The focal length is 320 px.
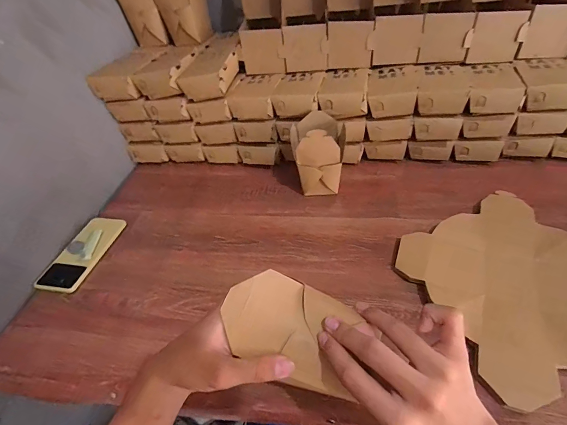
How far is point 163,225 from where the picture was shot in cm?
64.1

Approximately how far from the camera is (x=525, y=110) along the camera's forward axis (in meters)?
0.57

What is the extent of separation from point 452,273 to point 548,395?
16.9 centimetres

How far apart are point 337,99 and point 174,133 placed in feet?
1.20

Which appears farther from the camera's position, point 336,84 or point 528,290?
point 336,84

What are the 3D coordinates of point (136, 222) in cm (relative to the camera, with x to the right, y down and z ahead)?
(-28.8, 2.0, 65.6)

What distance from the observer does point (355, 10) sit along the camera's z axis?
690 millimetres

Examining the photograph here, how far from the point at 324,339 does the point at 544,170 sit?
2.055ft

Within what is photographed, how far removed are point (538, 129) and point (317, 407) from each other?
2.045 feet

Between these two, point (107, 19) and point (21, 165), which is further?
point (107, 19)

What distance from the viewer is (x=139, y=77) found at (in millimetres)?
641

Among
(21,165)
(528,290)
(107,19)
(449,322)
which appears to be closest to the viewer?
(449,322)

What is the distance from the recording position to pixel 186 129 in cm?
72.3

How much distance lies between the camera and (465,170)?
65.7cm

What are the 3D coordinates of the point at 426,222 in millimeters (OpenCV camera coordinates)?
(251, 18, 553)

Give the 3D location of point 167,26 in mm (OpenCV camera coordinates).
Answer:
(-265, -430, 765)

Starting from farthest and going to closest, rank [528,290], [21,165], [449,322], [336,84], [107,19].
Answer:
[107,19] → [336,84] → [21,165] → [528,290] → [449,322]

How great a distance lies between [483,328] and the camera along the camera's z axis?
40.0 centimetres

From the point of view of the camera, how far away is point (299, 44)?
2.239ft

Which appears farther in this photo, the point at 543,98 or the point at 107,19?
the point at 107,19

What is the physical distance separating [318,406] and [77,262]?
471 millimetres

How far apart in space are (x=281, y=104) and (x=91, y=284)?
466 millimetres

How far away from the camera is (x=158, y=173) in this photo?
0.77m
